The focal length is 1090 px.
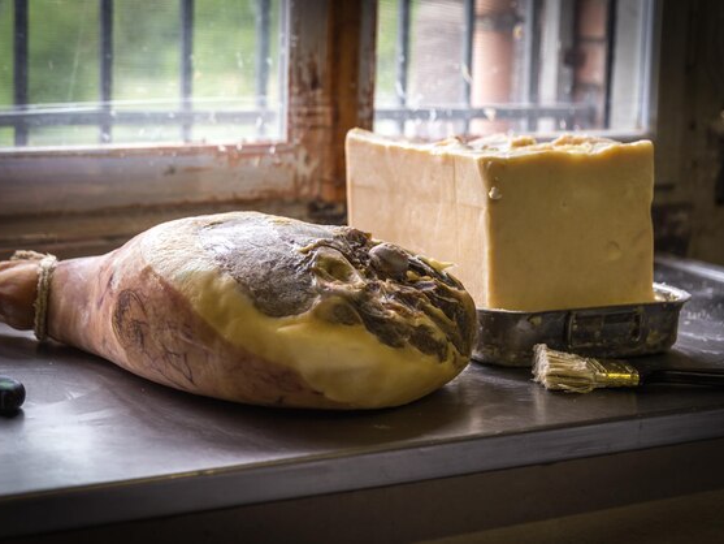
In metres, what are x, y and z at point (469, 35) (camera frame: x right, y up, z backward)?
(0.23, 0.51, -2.37)

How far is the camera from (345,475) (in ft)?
3.79

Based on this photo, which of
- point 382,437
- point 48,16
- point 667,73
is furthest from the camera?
point 667,73

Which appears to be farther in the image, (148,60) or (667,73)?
(667,73)

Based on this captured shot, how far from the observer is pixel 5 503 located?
3.34 feet

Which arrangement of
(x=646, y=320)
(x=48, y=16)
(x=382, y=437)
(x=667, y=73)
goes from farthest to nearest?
1. (x=667, y=73)
2. (x=48, y=16)
3. (x=646, y=320)
4. (x=382, y=437)

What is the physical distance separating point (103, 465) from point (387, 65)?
4.47 ft

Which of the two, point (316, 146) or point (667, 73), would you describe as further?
point (667, 73)

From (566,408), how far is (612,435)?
0.23 ft

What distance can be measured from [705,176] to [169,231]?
1619 millimetres

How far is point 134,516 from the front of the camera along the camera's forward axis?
1.07 metres

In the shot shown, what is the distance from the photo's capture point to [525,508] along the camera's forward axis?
1.33 m

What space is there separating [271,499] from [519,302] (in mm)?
524

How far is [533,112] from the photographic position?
8.16 feet

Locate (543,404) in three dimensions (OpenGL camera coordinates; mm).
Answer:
(227, -165, -1357)

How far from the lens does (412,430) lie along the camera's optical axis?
124cm

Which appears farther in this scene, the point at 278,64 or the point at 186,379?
the point at 278,64

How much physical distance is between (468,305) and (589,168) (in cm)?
29

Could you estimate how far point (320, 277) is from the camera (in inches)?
50.4

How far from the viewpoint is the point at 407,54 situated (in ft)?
7.51

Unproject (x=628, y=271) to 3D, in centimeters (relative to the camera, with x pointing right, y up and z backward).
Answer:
(39, 0, -157)

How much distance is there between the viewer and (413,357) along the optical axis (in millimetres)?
1268

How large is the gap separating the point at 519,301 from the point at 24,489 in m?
0.73
